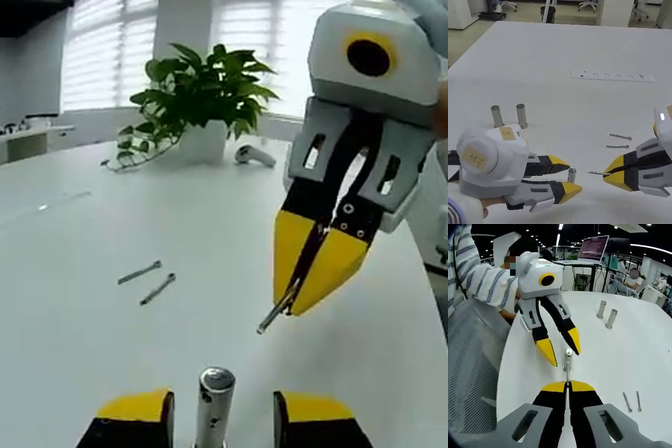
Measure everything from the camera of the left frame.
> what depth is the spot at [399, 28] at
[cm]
10.6
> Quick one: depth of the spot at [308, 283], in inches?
5.4
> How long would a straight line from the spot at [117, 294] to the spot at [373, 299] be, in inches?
9.8
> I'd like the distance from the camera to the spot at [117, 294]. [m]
0.252
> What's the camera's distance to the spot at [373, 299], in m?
0.279
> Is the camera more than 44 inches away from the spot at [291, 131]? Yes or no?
yes
